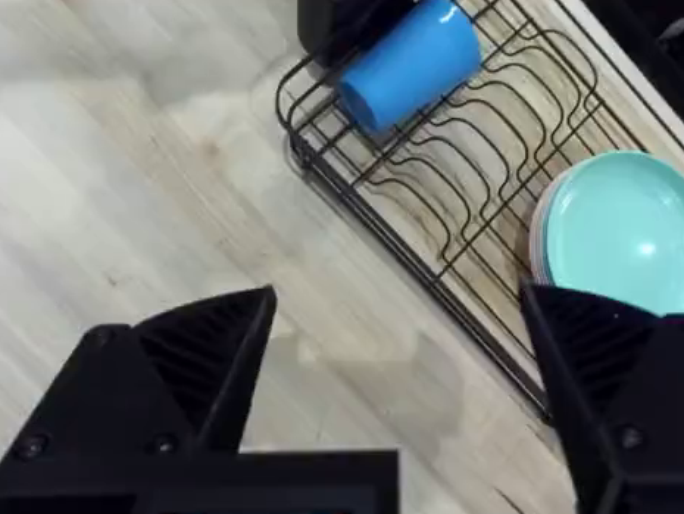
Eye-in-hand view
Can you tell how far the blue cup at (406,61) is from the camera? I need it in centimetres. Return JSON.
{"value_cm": 41.1}
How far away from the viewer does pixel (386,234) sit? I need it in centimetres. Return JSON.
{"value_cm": 47.0}
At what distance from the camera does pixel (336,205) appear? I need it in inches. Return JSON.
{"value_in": 18.5}
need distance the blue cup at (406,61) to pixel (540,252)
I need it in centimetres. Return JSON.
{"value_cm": 18.9}
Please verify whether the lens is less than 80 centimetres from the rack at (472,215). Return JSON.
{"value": true}
